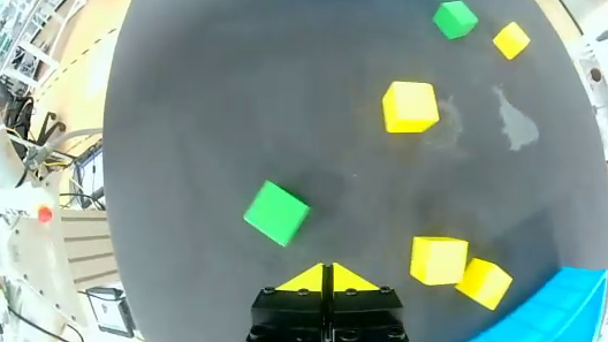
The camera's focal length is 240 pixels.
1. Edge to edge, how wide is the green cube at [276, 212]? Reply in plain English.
Just about 3.2 cm.
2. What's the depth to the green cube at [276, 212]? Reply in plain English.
The green cube at [276, 212] sits about 14.4 cm away.
